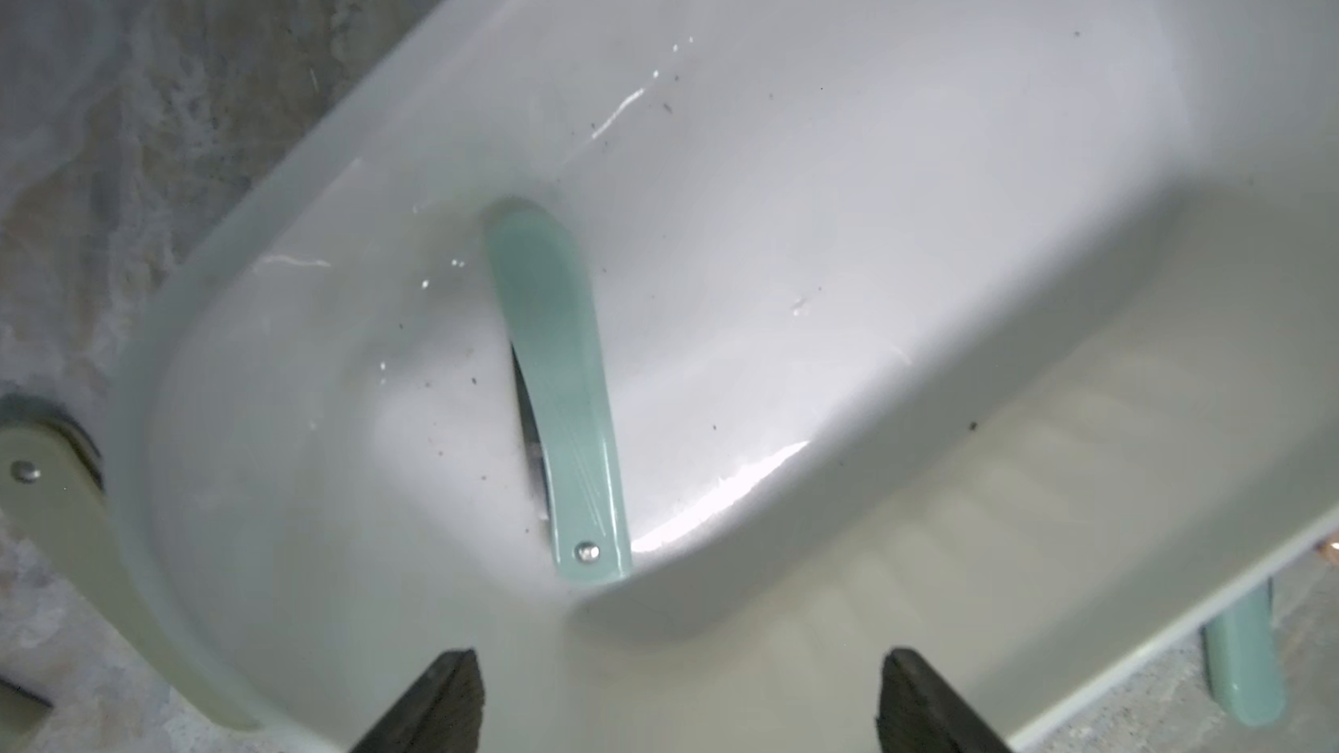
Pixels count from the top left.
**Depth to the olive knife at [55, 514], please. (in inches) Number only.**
5.6

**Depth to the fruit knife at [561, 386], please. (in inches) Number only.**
5.1

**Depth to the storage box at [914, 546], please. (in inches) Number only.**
6.6

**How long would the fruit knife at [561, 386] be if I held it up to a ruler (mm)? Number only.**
96

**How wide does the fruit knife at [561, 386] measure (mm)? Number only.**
20

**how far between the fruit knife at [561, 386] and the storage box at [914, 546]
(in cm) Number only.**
11.9

